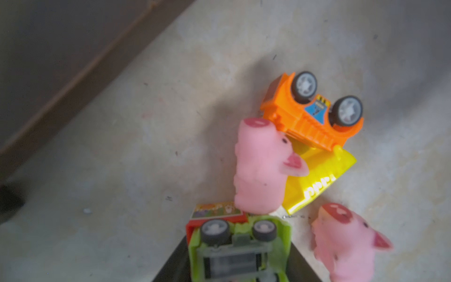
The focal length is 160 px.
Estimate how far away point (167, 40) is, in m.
0.08
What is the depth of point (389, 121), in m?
0.10
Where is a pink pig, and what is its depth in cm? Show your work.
Pixel: (348, 241)
Edge pixels: (327, 269), (362, 218)
Span in the image = sqrt((362 - 327)^2 + (269 - 218)^2) = 62 px
True span ≈ 3.3 cm
Distance = focal length * true span / span in the image = 160 * 3.3 / 62 = 8.5 cm
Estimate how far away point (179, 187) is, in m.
0.09
